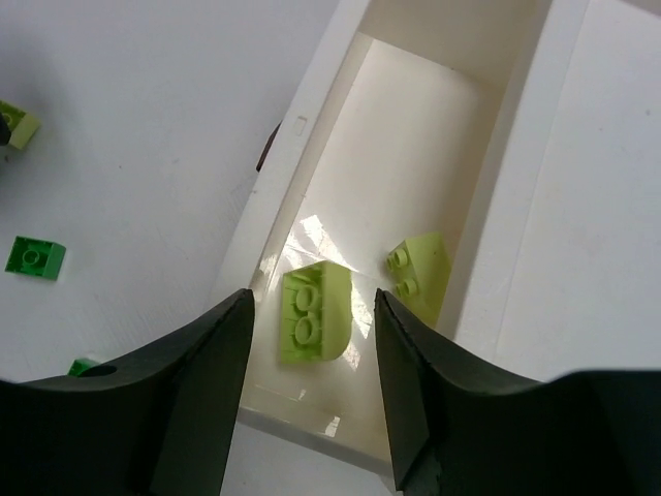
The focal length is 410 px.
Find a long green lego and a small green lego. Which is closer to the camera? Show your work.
Long green lego: at (24, 124), depth ≈ 36.7 cm
Small green lego: at (315, 319), depth ≈ 19.4 cm
Depths: 19.4 < 36.7
Closer to the camera: small green lego
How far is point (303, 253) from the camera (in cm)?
22.3
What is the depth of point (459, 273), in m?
0.16
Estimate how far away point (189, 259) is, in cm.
37.7
